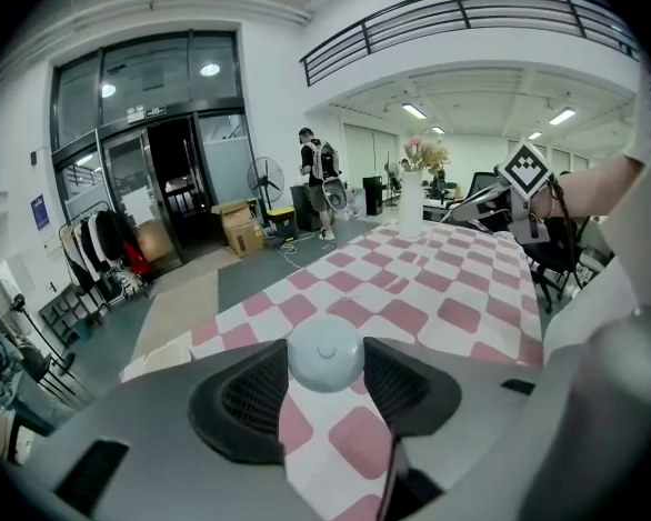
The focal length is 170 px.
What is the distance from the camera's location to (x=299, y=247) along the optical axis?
253.9cm

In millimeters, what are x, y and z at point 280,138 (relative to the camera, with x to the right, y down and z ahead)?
(-863, -2355, 2738)

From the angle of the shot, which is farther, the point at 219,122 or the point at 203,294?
the point at 219,122

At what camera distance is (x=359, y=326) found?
0.983 ft

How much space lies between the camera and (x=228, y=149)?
246.9 cm

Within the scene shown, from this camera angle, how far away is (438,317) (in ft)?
0.925

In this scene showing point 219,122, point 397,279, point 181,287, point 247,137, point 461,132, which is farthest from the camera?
point 461,132

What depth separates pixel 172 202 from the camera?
2.198m

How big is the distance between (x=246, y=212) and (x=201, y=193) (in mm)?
981

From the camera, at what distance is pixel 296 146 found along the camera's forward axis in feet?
9.844

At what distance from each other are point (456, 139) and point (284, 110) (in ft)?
18.567

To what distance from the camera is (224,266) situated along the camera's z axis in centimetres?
228.4

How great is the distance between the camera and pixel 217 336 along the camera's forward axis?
0.302 metres

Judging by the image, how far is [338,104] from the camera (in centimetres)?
315.6

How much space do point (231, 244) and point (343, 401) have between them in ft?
9.608

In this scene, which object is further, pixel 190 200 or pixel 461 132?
pixel 461 132

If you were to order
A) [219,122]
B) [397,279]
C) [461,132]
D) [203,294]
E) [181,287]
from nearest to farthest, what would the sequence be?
[397,279]
[203,294]
[181,287]
[219,122]
[461,132]

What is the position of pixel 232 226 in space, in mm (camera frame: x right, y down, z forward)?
(-1424, -528, 2352)

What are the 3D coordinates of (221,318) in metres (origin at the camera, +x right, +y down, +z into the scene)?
(-0.245, 0.137, 0.348)

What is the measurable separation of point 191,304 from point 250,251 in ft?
3.862

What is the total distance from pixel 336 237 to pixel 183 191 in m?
2.823

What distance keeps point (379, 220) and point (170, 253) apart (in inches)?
172.99

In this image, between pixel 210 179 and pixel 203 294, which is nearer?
pixel 203 294
